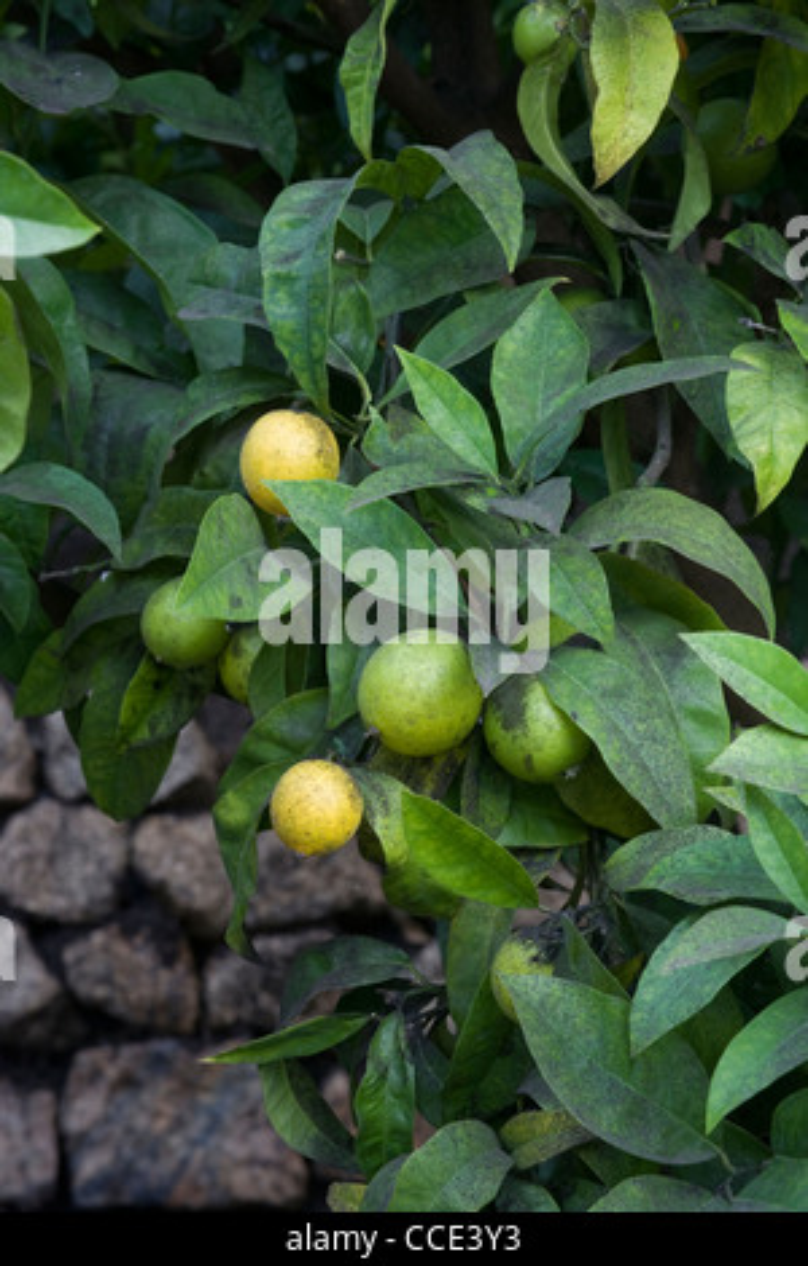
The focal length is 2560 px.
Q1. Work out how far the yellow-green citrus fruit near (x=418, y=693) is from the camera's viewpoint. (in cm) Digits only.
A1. 126

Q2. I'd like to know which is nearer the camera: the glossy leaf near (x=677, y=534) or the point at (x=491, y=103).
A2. glossy leaf near (x=677, y=534)

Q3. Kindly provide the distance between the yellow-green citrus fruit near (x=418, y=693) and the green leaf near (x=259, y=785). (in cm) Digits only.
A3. 16

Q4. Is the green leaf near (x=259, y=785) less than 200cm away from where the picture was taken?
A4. yes

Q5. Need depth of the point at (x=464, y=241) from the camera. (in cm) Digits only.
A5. 141

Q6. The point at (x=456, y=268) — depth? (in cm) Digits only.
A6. 141

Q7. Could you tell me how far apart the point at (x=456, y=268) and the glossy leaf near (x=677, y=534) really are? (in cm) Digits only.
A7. 24

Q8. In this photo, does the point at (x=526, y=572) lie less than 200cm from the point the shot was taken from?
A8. yes

